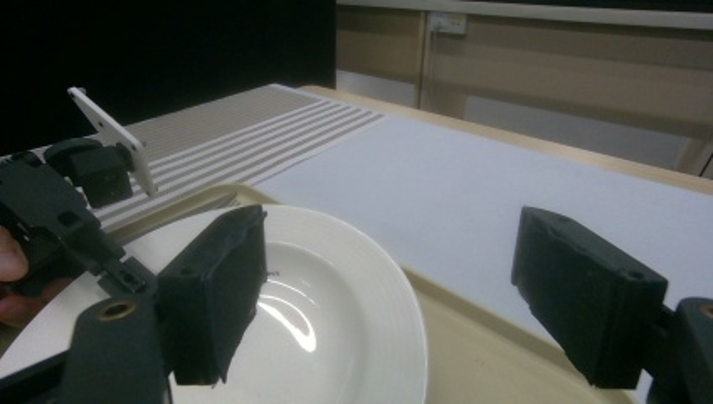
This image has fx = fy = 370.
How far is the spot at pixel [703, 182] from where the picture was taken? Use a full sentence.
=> The range from the camera to the spot at pixel [703, 182] is 0.43 m.
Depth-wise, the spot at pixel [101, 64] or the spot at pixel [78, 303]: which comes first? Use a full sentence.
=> Of the spot at pixel [101, 64] and the spot at pixel [78, 303], nearest the camera position is the spot at pixel [78, 303].
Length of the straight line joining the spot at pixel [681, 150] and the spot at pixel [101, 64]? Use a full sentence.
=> The spot at pixel [681, 150] and the spot at pixel [101, 64] are 1.91 m apart.
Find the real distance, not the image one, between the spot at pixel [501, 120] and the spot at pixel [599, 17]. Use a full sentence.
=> As the crow flies, the spot at pixel [501, 120] to the spot at pixel [599, 17] is 0.55 m.
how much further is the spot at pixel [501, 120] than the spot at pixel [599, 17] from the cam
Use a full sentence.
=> The difference in camera distance, the spot at pixel [501, 120] minus the spot at pixel [599, 17], is 0.43 m.
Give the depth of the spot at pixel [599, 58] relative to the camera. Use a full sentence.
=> The spot at pixel [599, 58] has a depth from the camera of 1.44 m.
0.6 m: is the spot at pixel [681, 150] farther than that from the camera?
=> Yes
